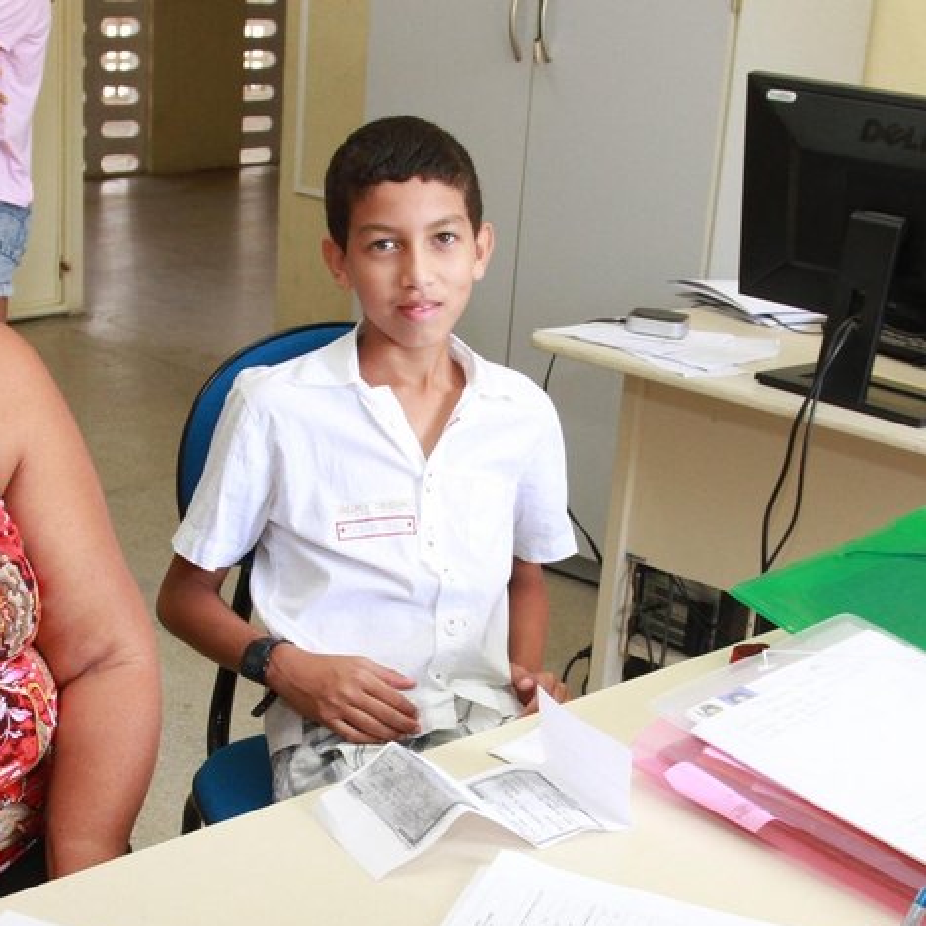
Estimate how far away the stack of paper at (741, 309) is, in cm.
299.6
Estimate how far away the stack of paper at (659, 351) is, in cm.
269.9
